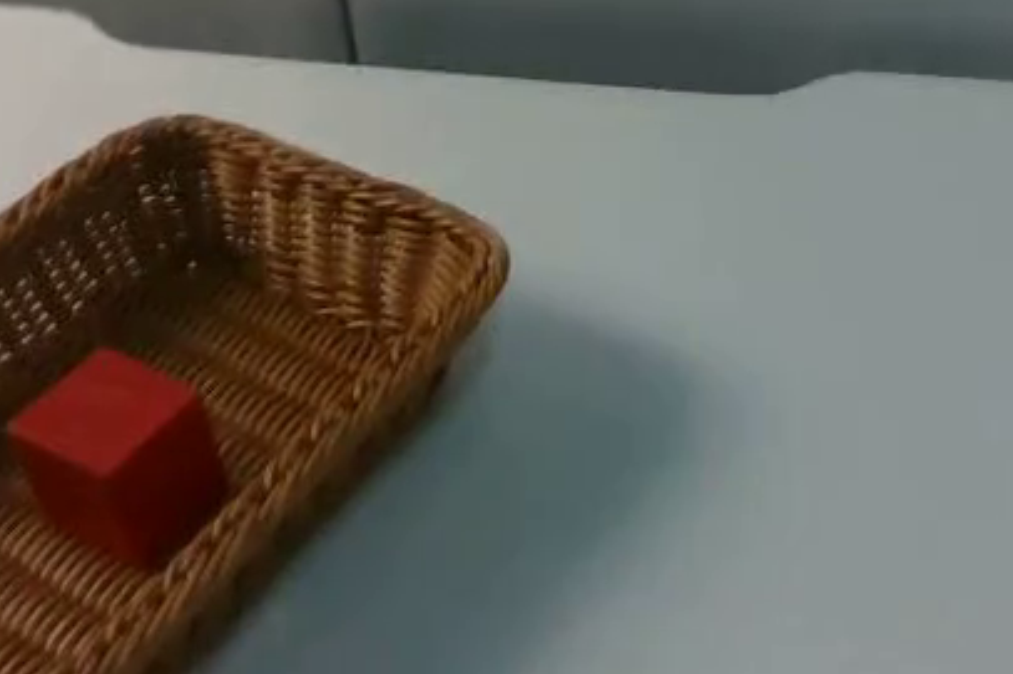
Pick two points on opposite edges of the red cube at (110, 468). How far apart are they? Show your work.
True size ≈ 7.5 cm
Endpoints: (55, 525), (190, 389)
Size in the image = √((190 - 55)² + (525 - 389)²) = 192 px
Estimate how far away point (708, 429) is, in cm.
60.0
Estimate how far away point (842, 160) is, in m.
0.72
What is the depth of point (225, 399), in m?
0.62
